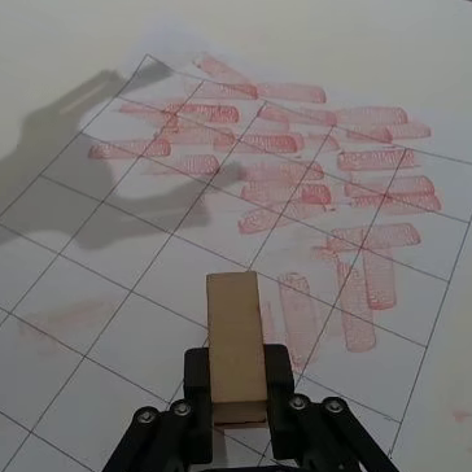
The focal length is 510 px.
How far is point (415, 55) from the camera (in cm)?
29.7
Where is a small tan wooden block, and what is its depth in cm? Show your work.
Location: (234, 320)
Opposite edges: (232, 272), (240, 422)
Apparent size = sqrt((240 - 232)^2 + (422 - 272)^2) = 150 px
Actual size: about 4.9 cm
Depth = focal length * actual size / apparent size = 510 * 4.9 / 150 = 16.7 cm
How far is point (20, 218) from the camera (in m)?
0.249
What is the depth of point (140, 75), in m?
0.300
